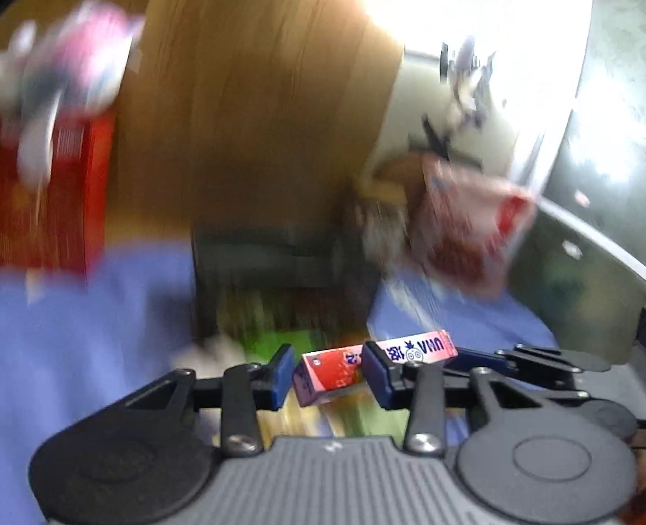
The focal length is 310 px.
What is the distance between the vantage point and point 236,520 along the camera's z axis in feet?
0.118

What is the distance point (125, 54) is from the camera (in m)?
0.265

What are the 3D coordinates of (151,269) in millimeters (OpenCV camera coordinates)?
(-227, 7, 366)

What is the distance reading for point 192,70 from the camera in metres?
0.337

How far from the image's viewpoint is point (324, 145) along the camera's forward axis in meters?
0.462

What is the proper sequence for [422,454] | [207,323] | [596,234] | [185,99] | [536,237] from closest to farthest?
[422,454] < [207,323] < [185,99] < [596,234] < [536,237]

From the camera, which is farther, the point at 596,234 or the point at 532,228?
the point at 532,228

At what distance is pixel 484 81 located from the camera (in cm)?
46.5

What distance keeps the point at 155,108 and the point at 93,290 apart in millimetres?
253

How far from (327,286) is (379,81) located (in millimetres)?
353

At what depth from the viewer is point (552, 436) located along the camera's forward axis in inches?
1.86

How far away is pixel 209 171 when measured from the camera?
0.423 meters

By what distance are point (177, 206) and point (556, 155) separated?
782 mm

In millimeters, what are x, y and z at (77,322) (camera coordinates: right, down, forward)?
(-255, 58, 243)

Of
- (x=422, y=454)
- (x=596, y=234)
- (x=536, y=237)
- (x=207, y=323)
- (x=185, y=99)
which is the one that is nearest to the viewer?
(x=422, y=454)

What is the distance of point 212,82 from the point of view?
1.169 feet

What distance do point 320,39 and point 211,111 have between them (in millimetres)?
188

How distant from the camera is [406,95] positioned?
1.548 ft

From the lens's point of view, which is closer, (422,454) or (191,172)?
(422,454)

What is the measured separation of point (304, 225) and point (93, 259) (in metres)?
0.340

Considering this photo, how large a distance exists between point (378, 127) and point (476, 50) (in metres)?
0.251

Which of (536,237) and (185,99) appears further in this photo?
(536,237)

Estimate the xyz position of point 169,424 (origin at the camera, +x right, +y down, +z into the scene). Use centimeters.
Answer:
(-3.7, 3.8, 6.0)
